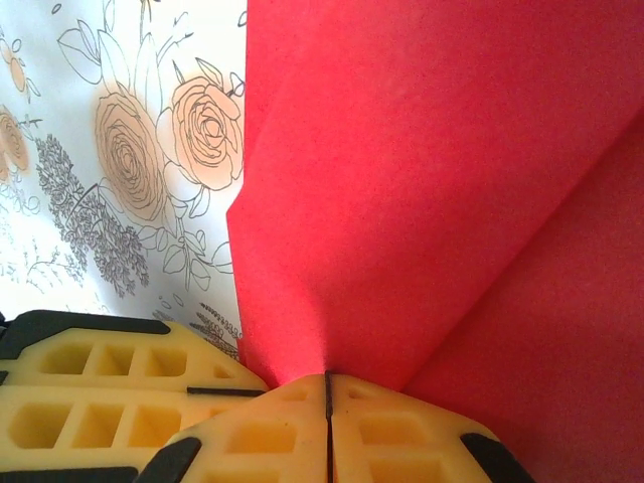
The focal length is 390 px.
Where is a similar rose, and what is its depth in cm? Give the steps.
Pixel: (131, 155)
Opposite edges: (111, 93), (150, 220)
Apparent size = √((150 - 111)² + (220 - 93)²) = 133 px
True size ≈ 3.8 cm
Depth = focal length × true size / apparent size = 390 × 3.8 / 133 = 11.1 cm
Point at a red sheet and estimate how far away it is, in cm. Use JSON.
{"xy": [421, 133], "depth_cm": 5.6}
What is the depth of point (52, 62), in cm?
12.9
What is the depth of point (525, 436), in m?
0.062
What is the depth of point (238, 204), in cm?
9.2
